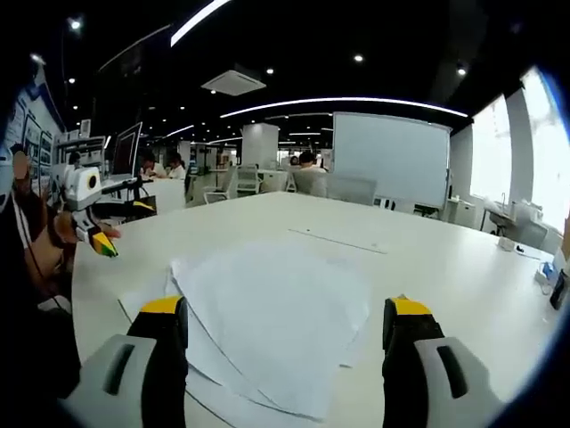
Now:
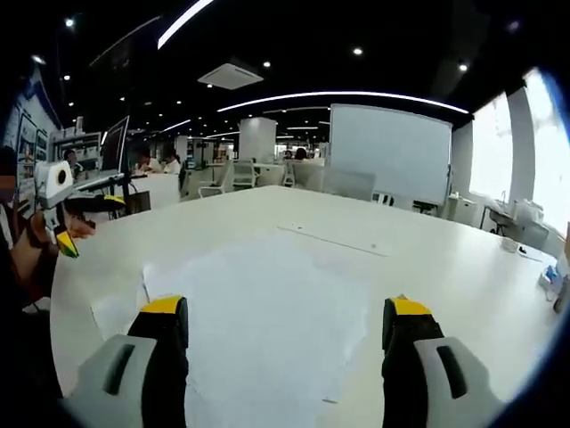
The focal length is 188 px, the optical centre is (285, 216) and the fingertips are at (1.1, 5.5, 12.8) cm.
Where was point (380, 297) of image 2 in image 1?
[381, 296]
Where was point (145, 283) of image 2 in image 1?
[175, 277]
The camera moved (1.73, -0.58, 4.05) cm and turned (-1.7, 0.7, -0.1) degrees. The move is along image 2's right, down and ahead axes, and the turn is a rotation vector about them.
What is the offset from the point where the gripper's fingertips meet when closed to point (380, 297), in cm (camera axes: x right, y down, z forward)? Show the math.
Same point in image 1: (381, 296)
Lens distortion: too large to triangulate
Estimated depth ~ 23.9 cm
Right of the camera ~ 14.5 cm
Down from the camera ~ 12.2 cm
From the fingertips = (right, down, depth) - fingertips = (14.5, 12.2, 23.9) - (1.1, 5.5, 12.8) = (13.4, 6.7, 11.1) cm
Between the fingers? no
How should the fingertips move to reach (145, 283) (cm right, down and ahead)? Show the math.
Same point in image 1: (175, 277)
Lens distortion: too large to triangulate
Estimated depth ~ 20.7 cm
Right of the camera ~ -20.6 cm
Down from the camera ~ 9.8 cm
From the fingertips = (right, down, depth) - fingertips = (-20.6, 9.8, 20.7) - (1.1, 5.5, 12.8) = (-21.7, 4.3, 7.9) cm
Between the fingers? no
